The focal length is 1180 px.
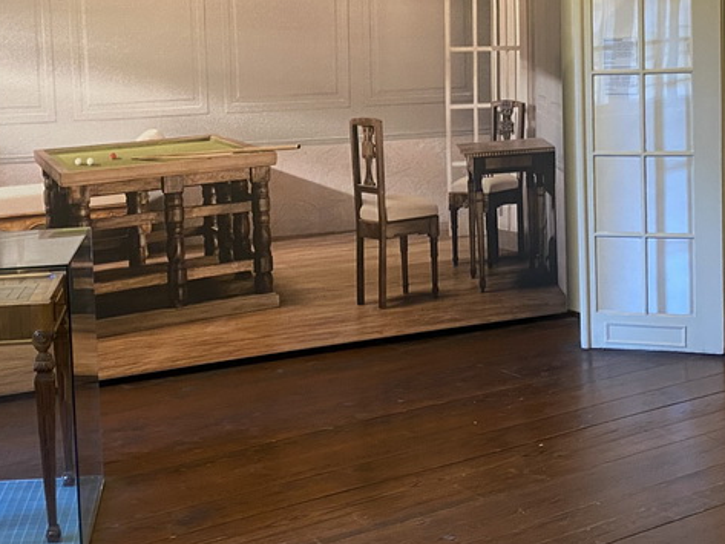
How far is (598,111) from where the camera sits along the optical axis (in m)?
5.86

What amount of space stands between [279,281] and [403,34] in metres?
1.39

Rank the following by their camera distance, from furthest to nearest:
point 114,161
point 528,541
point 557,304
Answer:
point 557,304
point 114,161
point 528,541

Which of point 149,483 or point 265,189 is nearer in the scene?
point 149,483

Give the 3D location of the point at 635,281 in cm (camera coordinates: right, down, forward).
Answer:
(131, 3, 599)

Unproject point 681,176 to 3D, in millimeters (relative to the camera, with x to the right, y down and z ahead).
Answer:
(1496, -460, 5791)

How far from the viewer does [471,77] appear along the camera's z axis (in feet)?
20.1

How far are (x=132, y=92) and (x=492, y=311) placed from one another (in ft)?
7.35

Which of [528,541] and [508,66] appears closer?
[528,541]

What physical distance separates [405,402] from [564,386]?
732mm

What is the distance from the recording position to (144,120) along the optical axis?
5.47 m

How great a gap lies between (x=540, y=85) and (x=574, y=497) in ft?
9.10

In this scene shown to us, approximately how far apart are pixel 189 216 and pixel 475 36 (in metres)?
1.76

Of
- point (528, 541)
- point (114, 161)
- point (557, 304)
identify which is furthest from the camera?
point (557, 304)

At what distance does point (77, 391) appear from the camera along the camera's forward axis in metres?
3.67

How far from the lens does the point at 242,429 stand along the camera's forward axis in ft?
15.8

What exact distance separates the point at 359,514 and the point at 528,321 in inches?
107

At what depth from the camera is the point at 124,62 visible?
5.38 metres

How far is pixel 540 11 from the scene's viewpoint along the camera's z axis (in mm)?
6187

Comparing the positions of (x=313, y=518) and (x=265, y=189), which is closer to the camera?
(x=313, y=518)

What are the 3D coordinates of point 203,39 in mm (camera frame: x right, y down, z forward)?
(-755, -1107, 5528)

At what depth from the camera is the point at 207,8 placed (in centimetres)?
551

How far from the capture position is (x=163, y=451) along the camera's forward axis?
15.0ft
